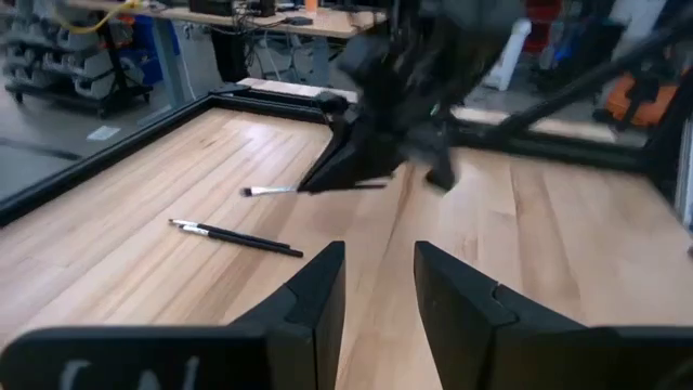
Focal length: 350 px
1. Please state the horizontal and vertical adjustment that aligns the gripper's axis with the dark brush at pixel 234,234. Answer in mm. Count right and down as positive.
[-129, 103]
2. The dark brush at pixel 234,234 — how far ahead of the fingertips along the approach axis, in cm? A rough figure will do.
23
